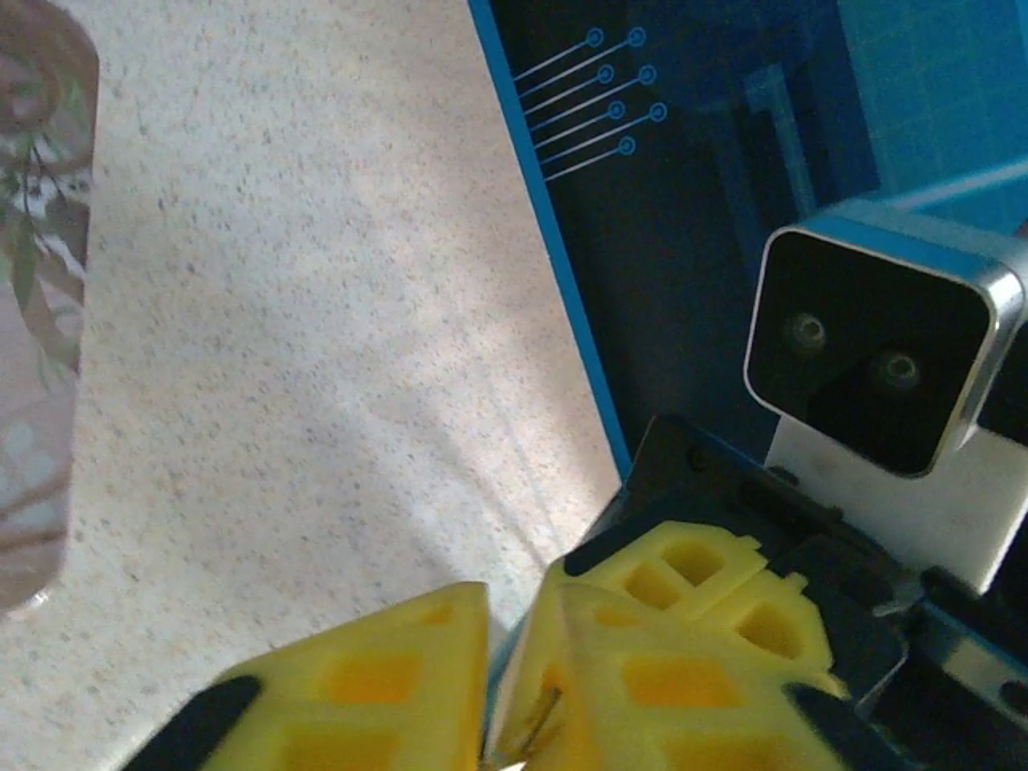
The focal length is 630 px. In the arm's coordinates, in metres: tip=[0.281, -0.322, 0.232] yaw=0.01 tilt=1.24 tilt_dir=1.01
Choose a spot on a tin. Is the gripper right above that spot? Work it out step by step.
Tin: pixel (32, 322)
Going straight down, the gripper lands: left of the picture
Gap right in the picture ≈ -0.036 m, after correcting for the viewing angle (in raw pixels, the point is right of the landing spot)
Gap up in the picture ≈ 0.075 m
Picture right, in the arm's axes = (cos(yaw), sin(yaw)) = (cos(0.01), sin(0.01)) = (1.000, 0.010)
Picture up, in the arm's axes = (-sin(yaw), cos(yaw)) = (-0.010, 1.000)
Move = gap right × picture right + gap up × picture up = -0.036 × (1.000, 0.010) + 0.075 × (-0.010, 1.000) = (-0.037, 0.075) m
Goal = tip + move = (0.281, -0.322) + (-0.037, 0.075) = (0.244, -0.247) m
Distance to move = √((-0.037)² + 0.075²) = 0.084 m
Lined up (within 0.02 m)? 0.084 ≥ 0.02, so no
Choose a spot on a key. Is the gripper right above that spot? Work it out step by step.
Key: pixel (546, 713)
Going straight down, the gripper lands: left of the picture
Gap right in the picture ≈ 0.011 m
Gap up in the picture ≈ -0.013 m
Picture right, in the arm's axes = (cos(yaw), sin(yaw)) = (cos(0.01), sin(0.01)) = (1.000, 0.010)
Picture up, in the arm's axes = (-sin(yaw), cos(yaw)) = (-0.010, 1.000)
Move = gap right × picture right + gap up × picture up = 0.011 × (1.000, 0.010) + (-0.013) × (-0.010, 1.000) = (0.011, -0.013) m
Goal = tip + move = (0.281, -0.322) + (0.011, -0.013) = (0.292, -0.335) m
Distance to move = √(0.011² + (-0.013)²) = 0.017 m
Lined up (within 0.02 m)? 0.017 < 0.02, so yes
